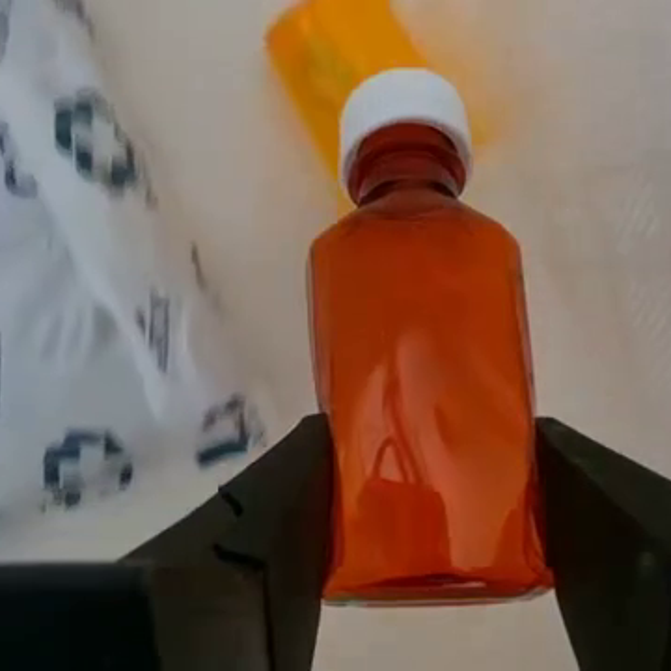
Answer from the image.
distance camera to the small red bottle located at (x=425, y=401) = 9.0cm.
true length of the small red bottle located at (x=425, y=401) = 9.2cm.
the small red bottle located at (x=425, y=401) grip opening = 3.5cm.
